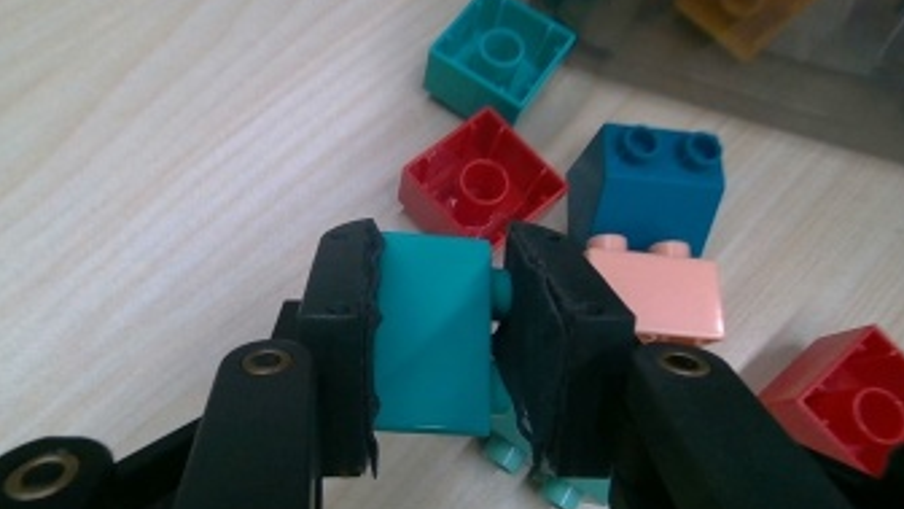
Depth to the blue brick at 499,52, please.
roughly 0.176 metres
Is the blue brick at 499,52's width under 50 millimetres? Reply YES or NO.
YES
